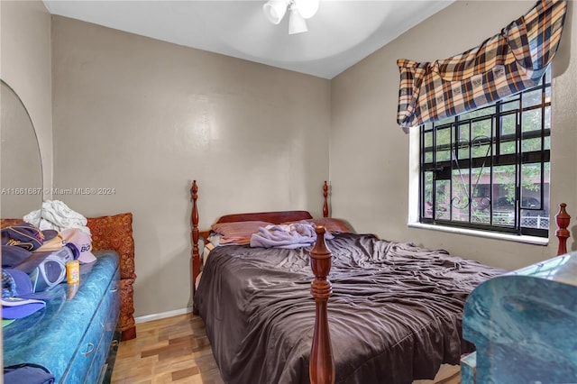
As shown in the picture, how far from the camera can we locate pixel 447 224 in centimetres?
220

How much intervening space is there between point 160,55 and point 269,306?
7.95ft

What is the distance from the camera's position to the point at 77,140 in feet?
7.16

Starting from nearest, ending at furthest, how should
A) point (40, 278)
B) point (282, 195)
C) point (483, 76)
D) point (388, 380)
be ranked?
1. point (388, 380)
2. point (40, 278)
3. point (483, 76)
4. point (282, 195)

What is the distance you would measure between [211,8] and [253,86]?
0.88 m

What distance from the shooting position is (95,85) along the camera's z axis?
2.23 metres

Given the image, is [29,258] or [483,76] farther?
[483,76]

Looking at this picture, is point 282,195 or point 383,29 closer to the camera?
point 383,29

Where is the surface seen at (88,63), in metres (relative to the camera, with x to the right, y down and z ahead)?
(-1.64, -1.05, 2.21)

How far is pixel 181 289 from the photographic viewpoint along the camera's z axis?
8.34 ft

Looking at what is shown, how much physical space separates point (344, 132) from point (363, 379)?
263 centimetres

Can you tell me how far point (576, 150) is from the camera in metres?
1.43

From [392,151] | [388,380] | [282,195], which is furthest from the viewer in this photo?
[282,195]

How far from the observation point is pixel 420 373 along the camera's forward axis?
928mm

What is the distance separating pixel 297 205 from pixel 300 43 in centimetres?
164

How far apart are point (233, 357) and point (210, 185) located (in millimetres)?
1678

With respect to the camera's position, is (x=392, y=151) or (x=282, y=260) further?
(x=392, y=151)

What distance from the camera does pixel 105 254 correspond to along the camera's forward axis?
187 cm

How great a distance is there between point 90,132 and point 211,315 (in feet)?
5.81

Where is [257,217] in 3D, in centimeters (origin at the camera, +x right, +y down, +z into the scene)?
(-33, 27, 284)

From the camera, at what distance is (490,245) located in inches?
71.3

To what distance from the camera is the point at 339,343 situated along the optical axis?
85cm

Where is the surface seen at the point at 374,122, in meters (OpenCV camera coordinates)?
(0.86, -0.70, 2.70)
